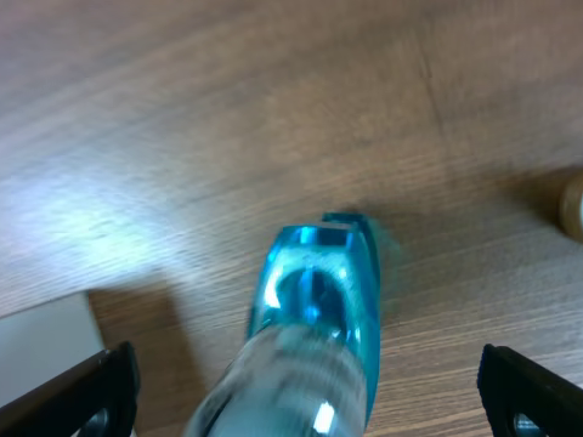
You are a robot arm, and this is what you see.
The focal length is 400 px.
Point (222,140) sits 25.0 centimetres from the camera.
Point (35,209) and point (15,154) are 4.0 centimetres apart.
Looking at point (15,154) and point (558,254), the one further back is point (15,154).
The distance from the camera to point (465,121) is 21.9 centimetres.
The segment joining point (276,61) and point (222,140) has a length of 5.8 centimetres.
